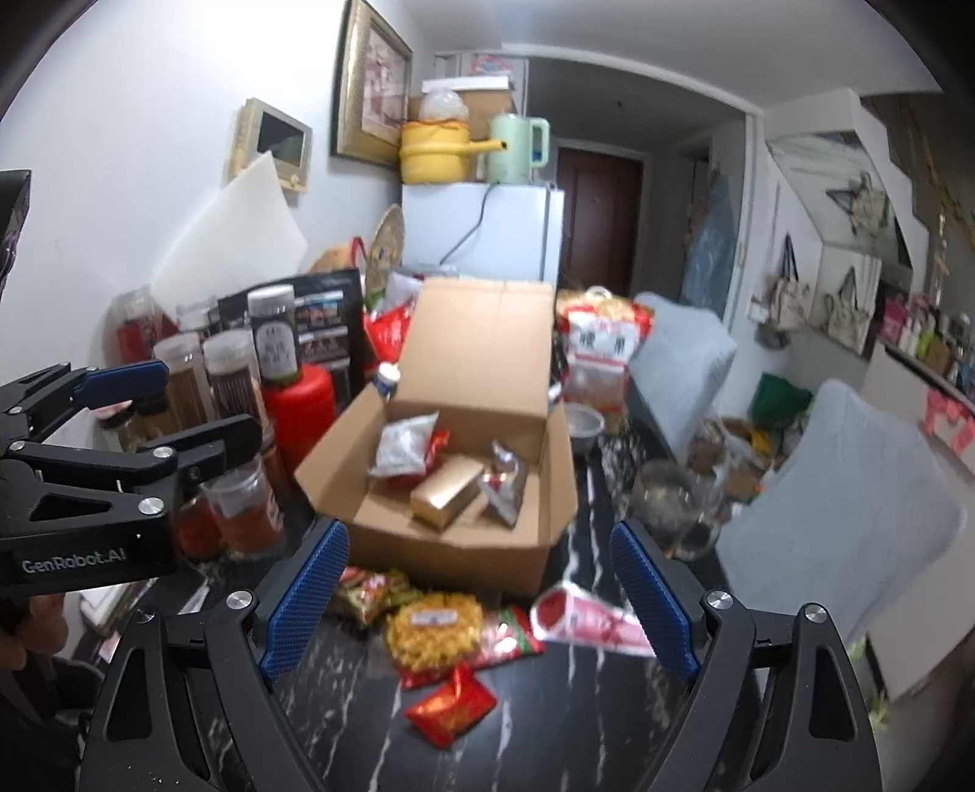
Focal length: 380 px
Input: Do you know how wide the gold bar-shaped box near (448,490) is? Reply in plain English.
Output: Best guess: 5.8cm.
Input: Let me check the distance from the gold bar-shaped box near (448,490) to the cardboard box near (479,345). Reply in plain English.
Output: It comes to 23.8cm.
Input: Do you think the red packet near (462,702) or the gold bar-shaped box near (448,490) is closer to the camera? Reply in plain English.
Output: The red packet, I think.
